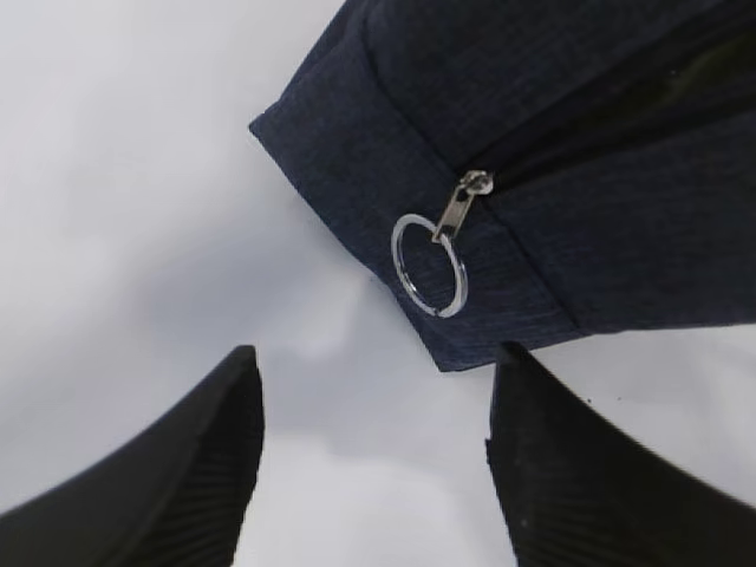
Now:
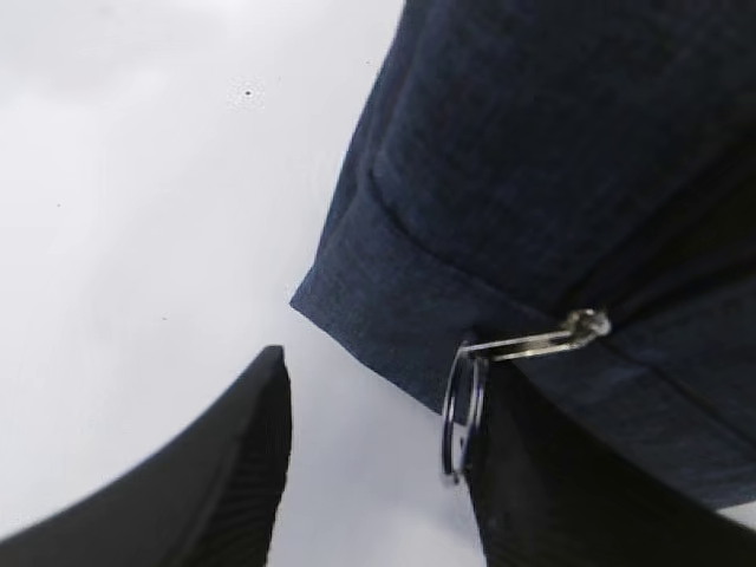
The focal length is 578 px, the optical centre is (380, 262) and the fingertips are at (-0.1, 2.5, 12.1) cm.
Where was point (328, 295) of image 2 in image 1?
[290, 121]
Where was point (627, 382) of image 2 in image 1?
[489, 237]
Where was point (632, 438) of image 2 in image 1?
[480, 284]
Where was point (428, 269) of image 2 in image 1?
[381, 110]
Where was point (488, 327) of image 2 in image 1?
[408, 173]
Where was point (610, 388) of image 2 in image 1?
[476, 241]
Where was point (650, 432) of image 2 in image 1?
[493, 280]
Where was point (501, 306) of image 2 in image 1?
[422, 156]
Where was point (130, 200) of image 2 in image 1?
out of view
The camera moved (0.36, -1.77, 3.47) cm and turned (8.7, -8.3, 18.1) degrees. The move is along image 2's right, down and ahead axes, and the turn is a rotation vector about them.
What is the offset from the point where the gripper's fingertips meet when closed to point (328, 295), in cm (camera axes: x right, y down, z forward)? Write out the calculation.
In image 1: (290, 121)
Lens distortion: small
With the camera's turn undone = (290, 121) rotated by (-8.7, 8.3, -18.1) degrees = (350, 232)
Shift in y = 232 - 295 = -63 px
Pixels from centre = 232 - 262 = -30 px
Depth = (focal length * move down - pixels from centre * move ahead) / shift = (578 * (-1.77) - (-30) * 3.47) / (-63) = (-1023.06 - (-104.1)) / (-63) = -918.96 / (-63) = 14.6 cm
Right of the camera = (x - centre x) * depth / focal length = (328 - 380) * 14.6 / 578 = -1.3 cm
Down from the camera = (y - centre y) * depth / focal length = (295 - 262) * 14.6 / 578 = 0.8 cm
Offset = (right, down, depth) - fingertips = (-1.3, 0.8, 14.6) - (-0.1, 2.5, 12.1) = (-1.2, -1.7, 2.5) cm
Between the fingers? no
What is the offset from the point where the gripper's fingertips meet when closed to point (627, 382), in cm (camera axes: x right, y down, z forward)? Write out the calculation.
In image 1: (489, 237)
Lens distortion: small
With the camera's turn undone = (489, 237) rotated by (-8.7, 8.3, -18.1) degrees = (578, 277)
Shift in y = 277 - 382 = -105 px
Pixels from centre = 277 - 262 = 15 px
Depth = (focal length * move down - pixels from centre * move ahead) / shift = (578 * (-1.77) - 15 * 3.47) / (-105) = (-1023.06 - 52.05) / (-105) = -1075.11 / (-105) = 10.2 cm
Right of the camera = (x - centre x) * depth / focal length = (627 - 380) * 10.2 / 578 = 4.4 cm
Down from the camera = (y - centre y) * depth / focal length = (382 - 262) * 10.2 / 578 = 2.1 cm
Offset = (right, down, depth) - fingertips = (4.4, 2.1, 10.2) - (-0.1, 2.5, 12.1) = (4.5, -0.4, -1.9) cm
Between the fingers? maybe
